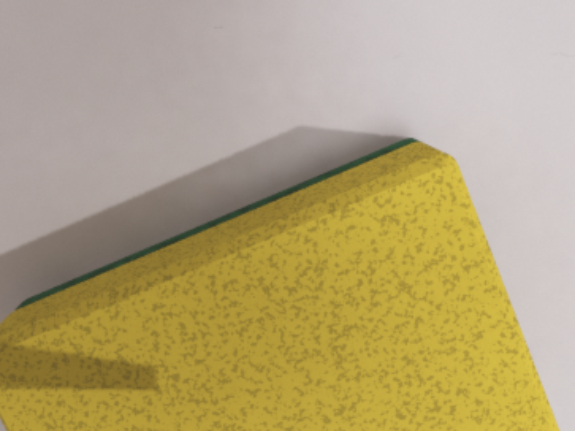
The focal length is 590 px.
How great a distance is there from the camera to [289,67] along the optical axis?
0.124 metres

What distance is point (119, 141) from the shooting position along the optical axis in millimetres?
126

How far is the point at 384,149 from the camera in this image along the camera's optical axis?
0.126 m

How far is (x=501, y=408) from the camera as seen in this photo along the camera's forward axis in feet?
0.376

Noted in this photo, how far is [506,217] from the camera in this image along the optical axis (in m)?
0.133

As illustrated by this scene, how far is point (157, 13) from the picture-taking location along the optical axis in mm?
120

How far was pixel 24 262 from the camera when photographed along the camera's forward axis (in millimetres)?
132

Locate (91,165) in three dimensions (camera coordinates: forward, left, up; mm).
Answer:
(127, 43, 11)

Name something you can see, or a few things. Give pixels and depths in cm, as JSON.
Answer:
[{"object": "sponge", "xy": [276, 357], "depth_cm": 11.1}]

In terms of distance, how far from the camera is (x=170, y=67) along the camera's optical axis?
12.3cm
